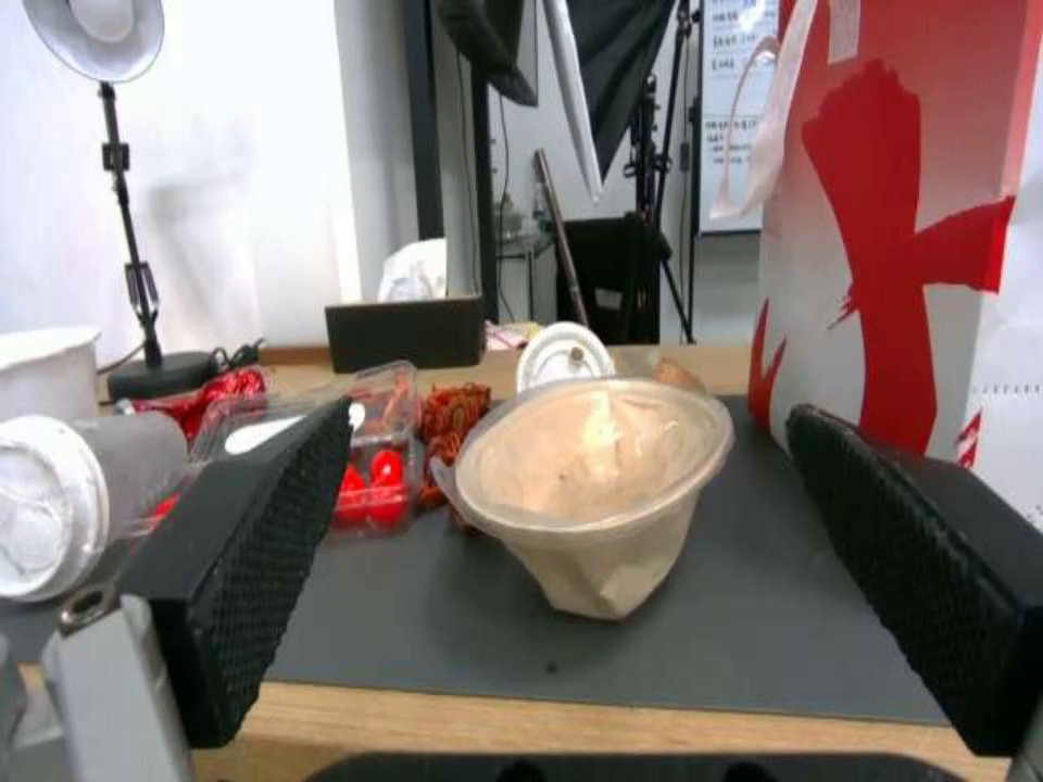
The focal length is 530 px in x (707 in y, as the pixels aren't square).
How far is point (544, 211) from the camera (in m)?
2.710
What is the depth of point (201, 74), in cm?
86.7
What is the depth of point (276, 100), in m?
0.859
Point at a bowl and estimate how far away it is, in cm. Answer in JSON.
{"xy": [592, 483], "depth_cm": 36.6}
